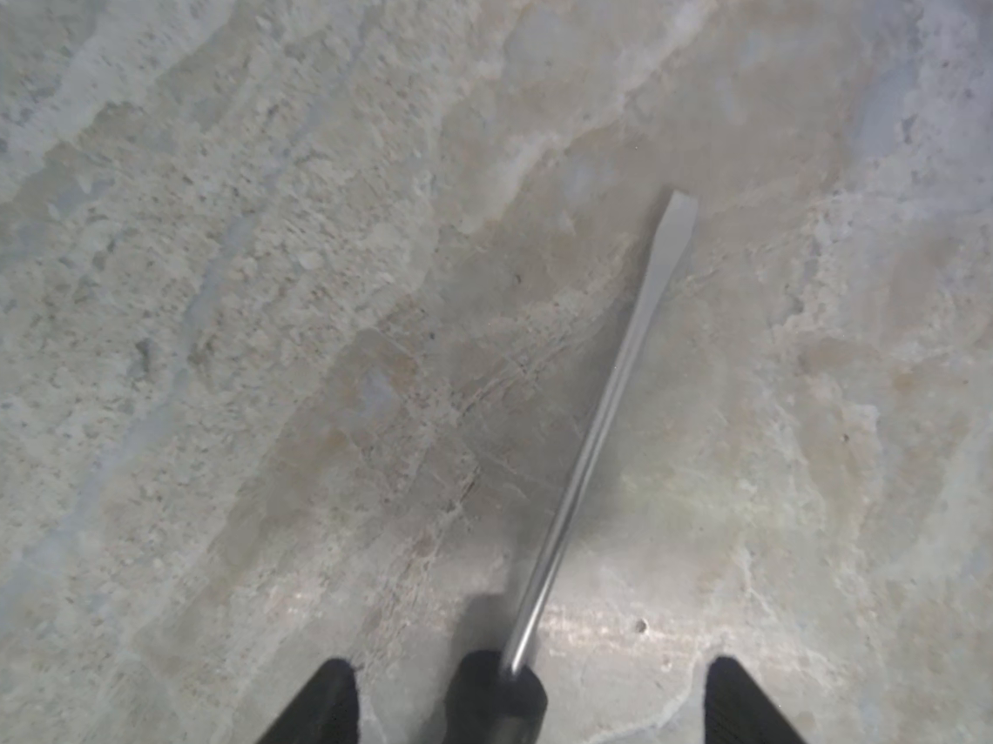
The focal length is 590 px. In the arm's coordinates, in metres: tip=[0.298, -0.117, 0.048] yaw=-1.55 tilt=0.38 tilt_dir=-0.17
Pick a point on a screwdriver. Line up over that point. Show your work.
Screwdriver: at (495, 698)
Where the gripper would land: (523, 569)
Gap right in the picture ≈ -0.006 m
Gap up in the picture ≈ -0.022 m
Picture right, in the arm's axes = (cos(yaw), sin(yaw)) = (cos(-1.55), sin(-1.55)) = (0.021, -1.000)
Picture up, in the arm's axes = (-sin(yaw), cos(yaw)) = (1.000, 0.021)
Move = gap right × picture right + gap up × picture up = -0.006 × (0.021, -1.000) + (-0.022) × (1.000, 0.021) = (-0.022, 0.006) m
Goal = tip + move = (0.298, -0.117) + (-0.022, 0.006) = (0.276, -0.111) m
Distance to move = √((-0.022)² + 0.006²) = 0.023 m
Lined up already (within 0.02 m)? 0.023 ≥ 0.02, so no
